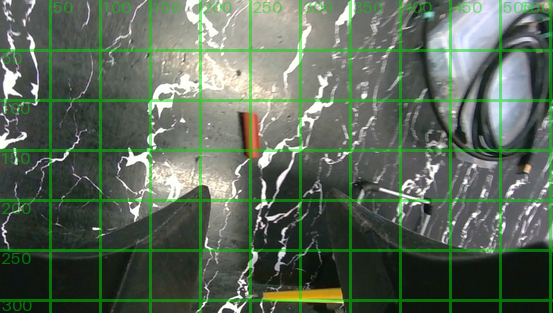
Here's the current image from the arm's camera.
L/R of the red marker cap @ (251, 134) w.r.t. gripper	left
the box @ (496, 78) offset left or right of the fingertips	right by 0.273 metres
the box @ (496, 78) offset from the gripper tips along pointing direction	0.208 metres
